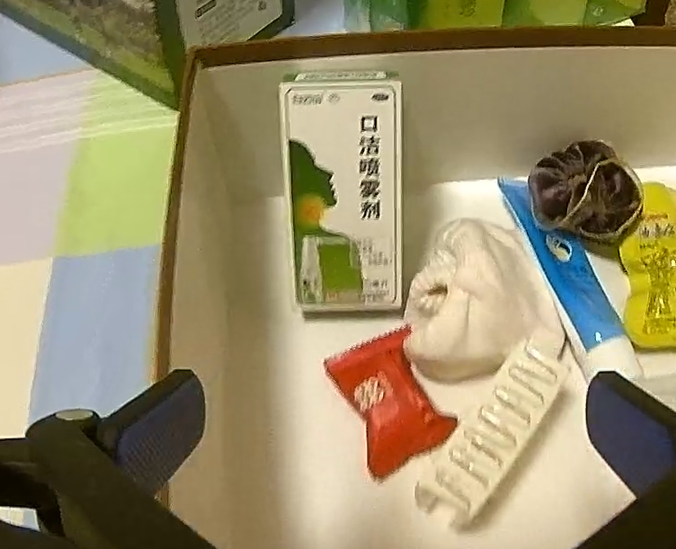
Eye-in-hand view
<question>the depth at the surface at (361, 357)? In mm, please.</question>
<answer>330 mm or so.</answer>
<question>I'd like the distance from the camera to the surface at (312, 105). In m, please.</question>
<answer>I'd say 0.296 m.</answer>
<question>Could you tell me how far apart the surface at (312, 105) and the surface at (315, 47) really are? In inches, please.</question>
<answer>Best guess: 1.3 in.</answer>
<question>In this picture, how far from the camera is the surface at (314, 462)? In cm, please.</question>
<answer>About 31.4 cm.</answer>
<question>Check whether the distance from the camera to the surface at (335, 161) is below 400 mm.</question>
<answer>Yes.</answer>
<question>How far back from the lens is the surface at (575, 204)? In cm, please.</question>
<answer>Looks like 34.2 cm.</answer>
